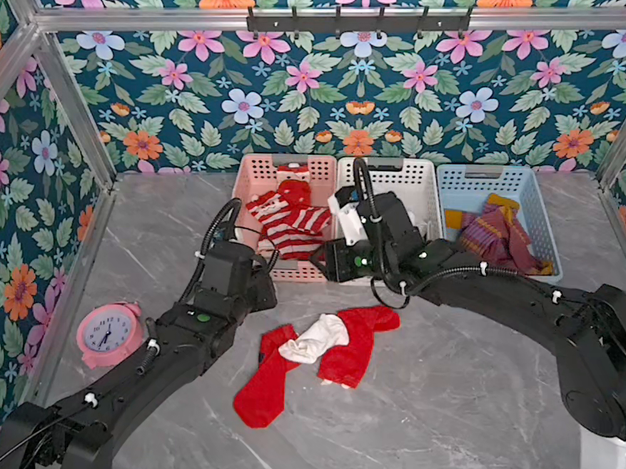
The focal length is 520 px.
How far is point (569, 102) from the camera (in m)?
1.113
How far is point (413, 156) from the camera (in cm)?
121.8
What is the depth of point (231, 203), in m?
0.688
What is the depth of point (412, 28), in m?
0.939
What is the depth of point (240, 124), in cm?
115.7
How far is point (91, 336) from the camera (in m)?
0.941
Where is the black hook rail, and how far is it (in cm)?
(461, 25), 93.7 cm
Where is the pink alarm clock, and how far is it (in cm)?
(104, 331), 94.3 cm
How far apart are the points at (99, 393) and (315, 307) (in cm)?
54.7
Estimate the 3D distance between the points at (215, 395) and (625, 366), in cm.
63.8
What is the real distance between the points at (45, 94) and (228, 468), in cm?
78.2
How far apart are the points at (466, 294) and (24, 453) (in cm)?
46.5
